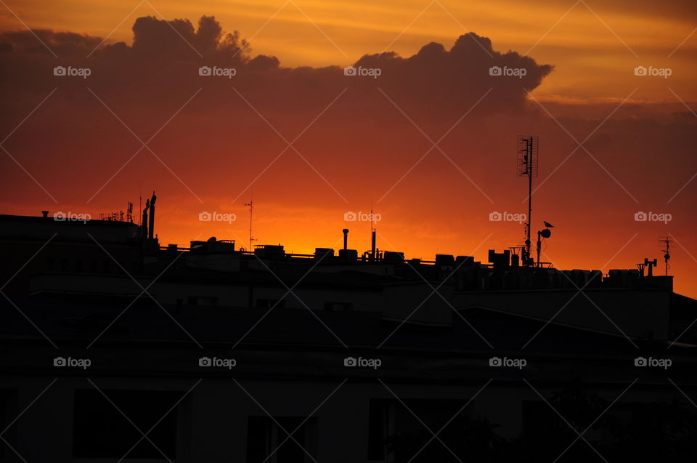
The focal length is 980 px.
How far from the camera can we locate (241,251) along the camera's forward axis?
55.0 meters

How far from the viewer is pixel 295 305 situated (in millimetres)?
50500

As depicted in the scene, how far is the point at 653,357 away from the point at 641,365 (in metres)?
0.43

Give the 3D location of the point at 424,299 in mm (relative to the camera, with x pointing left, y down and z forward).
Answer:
(-1988, 1788, 25578)

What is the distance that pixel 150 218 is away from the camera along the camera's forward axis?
247 feet

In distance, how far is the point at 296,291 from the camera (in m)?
49.8

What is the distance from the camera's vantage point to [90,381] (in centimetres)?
1928

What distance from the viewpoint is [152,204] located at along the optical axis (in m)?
74.1

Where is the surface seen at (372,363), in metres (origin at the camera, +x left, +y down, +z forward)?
(-0.53, 2.85, 21.20)

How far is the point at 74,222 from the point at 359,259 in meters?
19.2

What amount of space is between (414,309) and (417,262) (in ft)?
126

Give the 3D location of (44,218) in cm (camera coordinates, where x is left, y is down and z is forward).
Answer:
(1903, -82, 6116)

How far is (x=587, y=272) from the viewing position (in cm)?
2625

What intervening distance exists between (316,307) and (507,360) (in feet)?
94.8

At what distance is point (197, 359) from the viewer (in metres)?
20.3

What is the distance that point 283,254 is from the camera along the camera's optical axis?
67375 mm
